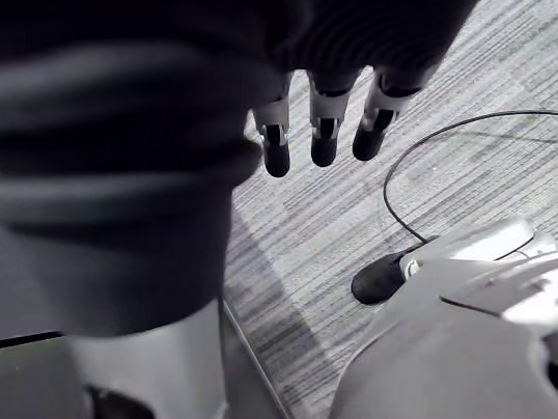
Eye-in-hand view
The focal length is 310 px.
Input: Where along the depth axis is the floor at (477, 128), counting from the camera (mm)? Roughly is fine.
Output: 561
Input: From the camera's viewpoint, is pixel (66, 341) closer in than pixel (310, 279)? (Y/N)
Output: Y
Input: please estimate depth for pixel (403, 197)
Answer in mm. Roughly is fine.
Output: 580
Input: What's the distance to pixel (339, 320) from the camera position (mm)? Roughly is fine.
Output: 575
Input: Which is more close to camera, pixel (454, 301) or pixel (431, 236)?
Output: pixel (454, 301)
